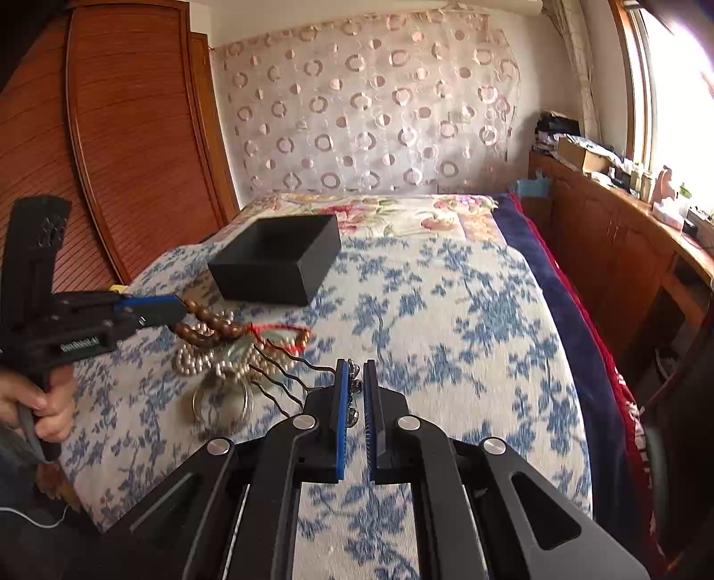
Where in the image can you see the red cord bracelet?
(285,335)

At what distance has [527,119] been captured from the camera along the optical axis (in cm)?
142.7

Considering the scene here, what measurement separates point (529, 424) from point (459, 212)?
1182 millimetres

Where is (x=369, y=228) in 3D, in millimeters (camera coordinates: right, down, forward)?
(56, -300, 1113)

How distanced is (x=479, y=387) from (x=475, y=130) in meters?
2.073

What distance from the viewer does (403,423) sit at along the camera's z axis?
78 millimetres

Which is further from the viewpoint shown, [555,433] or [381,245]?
[381,245]

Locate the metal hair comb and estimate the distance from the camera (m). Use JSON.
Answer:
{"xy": [285, 370], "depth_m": 0.229}

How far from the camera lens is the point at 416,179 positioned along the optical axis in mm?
1965

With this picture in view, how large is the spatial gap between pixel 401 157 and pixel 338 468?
216.4 centimetres

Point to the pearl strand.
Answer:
[209, 362]

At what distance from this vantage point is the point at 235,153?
200.1cm

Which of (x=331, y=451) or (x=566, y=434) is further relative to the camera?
(x=566, y=434)

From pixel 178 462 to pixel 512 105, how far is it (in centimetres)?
237.3

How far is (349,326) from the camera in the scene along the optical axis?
269 mm

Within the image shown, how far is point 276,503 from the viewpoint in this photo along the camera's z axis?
48 millimetres

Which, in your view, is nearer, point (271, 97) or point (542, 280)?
point (542, 280)

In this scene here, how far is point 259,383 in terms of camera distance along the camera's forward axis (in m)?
0.220

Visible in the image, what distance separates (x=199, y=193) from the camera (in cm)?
116.5

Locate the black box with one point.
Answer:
(277, 256)

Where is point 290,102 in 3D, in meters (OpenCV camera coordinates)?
(-0.507, -1.539, 1.686)

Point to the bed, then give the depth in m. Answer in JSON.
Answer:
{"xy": [446, 312], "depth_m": 0.268}
